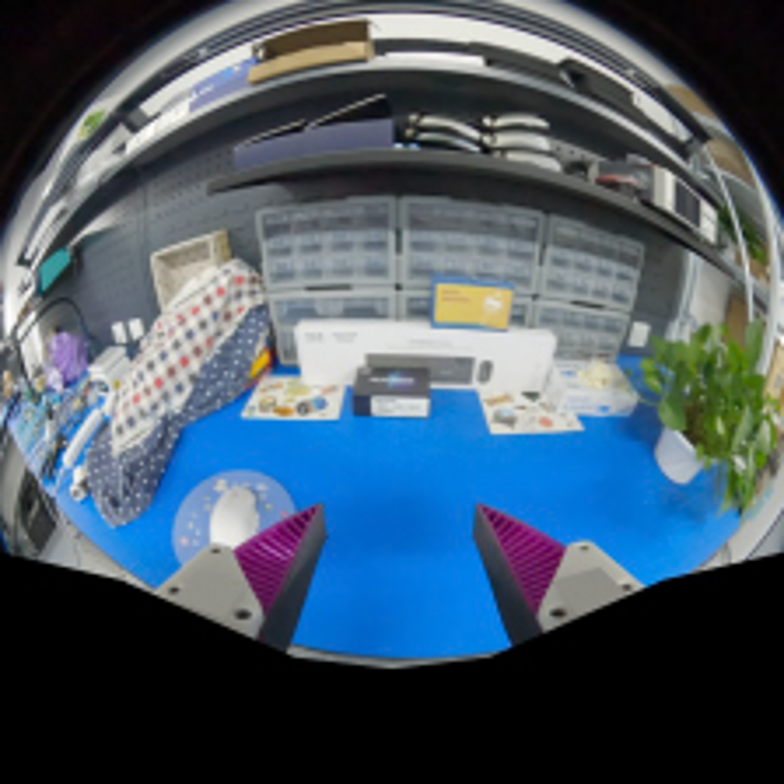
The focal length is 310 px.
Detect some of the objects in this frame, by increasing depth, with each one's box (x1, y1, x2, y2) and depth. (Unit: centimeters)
- round mouse pad: [172, 472, 294, 564], 34.8 cm
- white computer mouse: [210, 486, 259, 546], 37.1 cm
- clear plastic drawer cabinet: [539, 217, 644, 312], 51.3 cm
- clear plastic drawer cabinet: [399, 196, 546, 294], 51.8 cm
- checkered cloth: [112, 259, 266, 455], 52.0 cm
- cardboard box: [430, 276, 514, 329], 52.9 cm
- cardboard box: [542, 360, 637, 416], 54.0 cm
- clear plastic drawer cabinet: [256, 196, 396, 290], 54.0 cm
- small black box: [354, 368, 430, 416], 55.9 cm
- sticker sheet: [480, 392, 584, 434], 57.6 cm
- cardboard box: [294, 318, 556, 392], 60.7 cm
- clear plastic drawer cabinet: [532, 301, 630, 360], 61.3 cm
- clear plastic drawer cabinet: [270, 287, 396, 364], 62.5 cm
- sticker sheet: [242, 374, 346, 420], 62.6 cm

